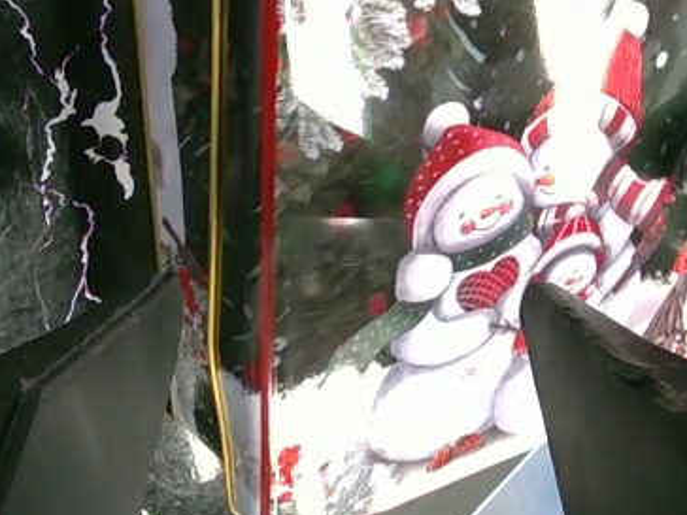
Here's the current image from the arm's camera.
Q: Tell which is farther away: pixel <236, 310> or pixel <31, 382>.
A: That's pixel <236, 310>.
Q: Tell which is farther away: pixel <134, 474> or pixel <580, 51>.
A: That's pixel <580, 51>.
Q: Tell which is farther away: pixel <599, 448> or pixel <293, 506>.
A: That's pixel <293, 506>.
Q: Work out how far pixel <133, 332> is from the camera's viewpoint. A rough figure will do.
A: I'd estimate 12 cm.
